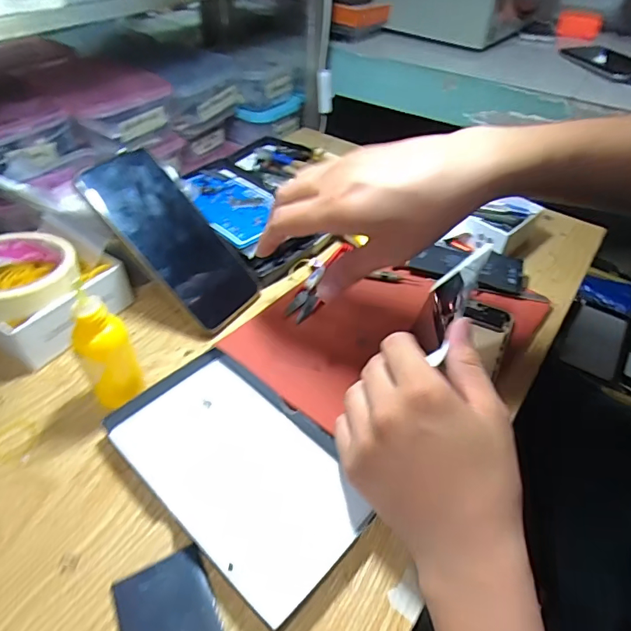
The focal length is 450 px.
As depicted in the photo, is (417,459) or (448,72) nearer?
(417,459)

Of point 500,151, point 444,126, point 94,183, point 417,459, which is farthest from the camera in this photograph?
point 444,126

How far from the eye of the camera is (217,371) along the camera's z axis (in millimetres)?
362

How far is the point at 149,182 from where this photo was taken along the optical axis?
39.7cm

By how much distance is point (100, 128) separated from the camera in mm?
547

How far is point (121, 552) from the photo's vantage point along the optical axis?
0.269 meters

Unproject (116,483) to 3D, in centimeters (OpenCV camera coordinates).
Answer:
(-13.0, 11.0, 29.8)

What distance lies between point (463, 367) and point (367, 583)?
0.448 ft

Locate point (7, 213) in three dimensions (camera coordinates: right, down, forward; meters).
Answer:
(-0.343, -0.113, 0.507)

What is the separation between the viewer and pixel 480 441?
0.239m

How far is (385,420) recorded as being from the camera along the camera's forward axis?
249 millimetres

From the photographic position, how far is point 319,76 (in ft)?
2.204

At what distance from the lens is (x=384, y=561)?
26.8cm

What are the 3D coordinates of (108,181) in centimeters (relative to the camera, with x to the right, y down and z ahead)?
(-17.0, -11.0, 37.2)

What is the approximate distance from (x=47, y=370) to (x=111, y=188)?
0.512 feet

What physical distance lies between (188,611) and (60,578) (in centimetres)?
7.9

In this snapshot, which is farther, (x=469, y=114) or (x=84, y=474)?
(x=469, y=114)

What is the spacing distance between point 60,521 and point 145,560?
6.2 centimetres

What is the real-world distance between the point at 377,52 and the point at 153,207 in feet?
1.952

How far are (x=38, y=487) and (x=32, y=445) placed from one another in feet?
0.111

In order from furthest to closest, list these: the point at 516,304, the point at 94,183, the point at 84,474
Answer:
the point at 516,304, the point at 94,183, the point at 84,474

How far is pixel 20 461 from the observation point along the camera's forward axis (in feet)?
1.006

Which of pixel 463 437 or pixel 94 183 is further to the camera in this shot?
pixel 94 183
